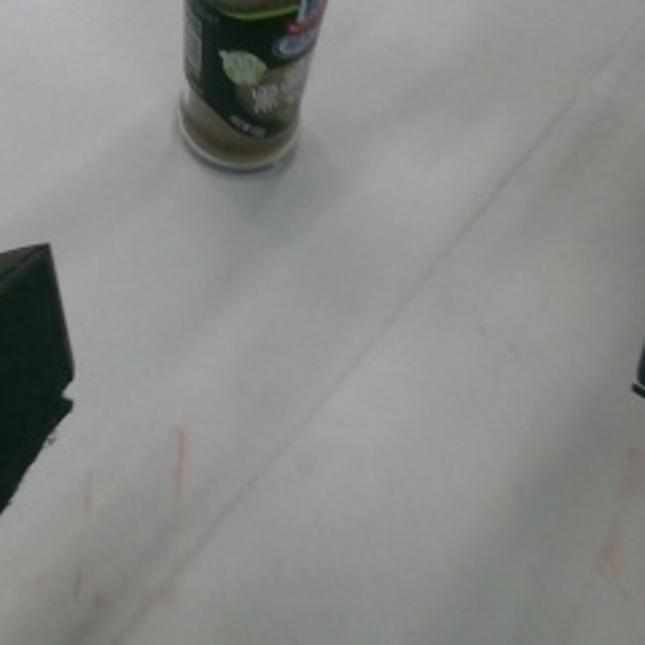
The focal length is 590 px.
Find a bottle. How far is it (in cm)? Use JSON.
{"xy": [251, 36], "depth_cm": 14.6}
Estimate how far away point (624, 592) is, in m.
0.167
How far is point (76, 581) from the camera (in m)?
0.140
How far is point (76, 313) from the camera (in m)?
0.166
